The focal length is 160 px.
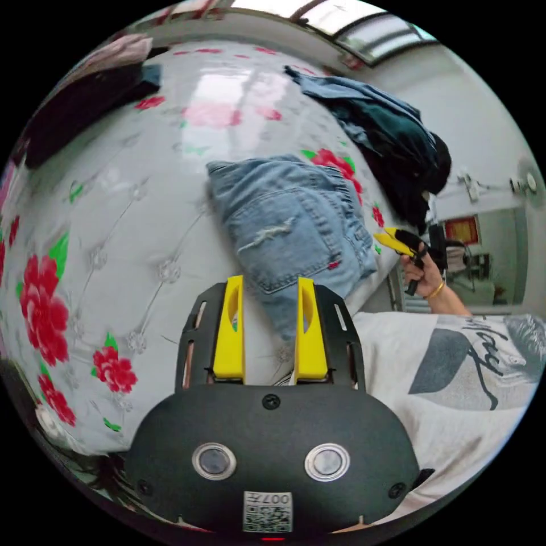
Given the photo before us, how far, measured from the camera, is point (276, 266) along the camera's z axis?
0.706 ft

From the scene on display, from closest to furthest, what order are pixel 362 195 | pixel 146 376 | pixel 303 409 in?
pixel 303 409 → pixel 146 376 → pixel 362 195

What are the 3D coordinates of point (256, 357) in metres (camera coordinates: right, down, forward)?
(-0.033, 0.134, 0.253)

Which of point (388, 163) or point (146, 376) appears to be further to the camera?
point (388, 163)

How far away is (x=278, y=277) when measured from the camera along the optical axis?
0.22 metres

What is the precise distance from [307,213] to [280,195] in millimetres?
48

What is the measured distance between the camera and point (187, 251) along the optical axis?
217 mm

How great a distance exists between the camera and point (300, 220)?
0.22 metres

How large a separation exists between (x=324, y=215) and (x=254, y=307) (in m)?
0.18

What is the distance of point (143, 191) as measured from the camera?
0.18 metres

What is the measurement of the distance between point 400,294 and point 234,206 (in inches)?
125.73

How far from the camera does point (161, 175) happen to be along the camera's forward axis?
0.20 m

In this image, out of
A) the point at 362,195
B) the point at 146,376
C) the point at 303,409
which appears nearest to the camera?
the point at 303,409

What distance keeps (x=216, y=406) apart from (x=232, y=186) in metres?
0.25

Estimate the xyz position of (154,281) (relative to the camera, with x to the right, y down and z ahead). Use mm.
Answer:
(-174, 4, 191)

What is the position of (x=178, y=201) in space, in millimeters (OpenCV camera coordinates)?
(-155, -125, 212)

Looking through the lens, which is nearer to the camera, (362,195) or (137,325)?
(137,325)

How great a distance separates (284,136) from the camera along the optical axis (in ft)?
1.07

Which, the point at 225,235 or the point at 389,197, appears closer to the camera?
the point at 225,235

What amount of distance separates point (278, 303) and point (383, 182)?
71.9cm

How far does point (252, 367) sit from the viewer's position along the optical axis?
0.25m

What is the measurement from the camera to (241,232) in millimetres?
213

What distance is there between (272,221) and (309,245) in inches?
2.48
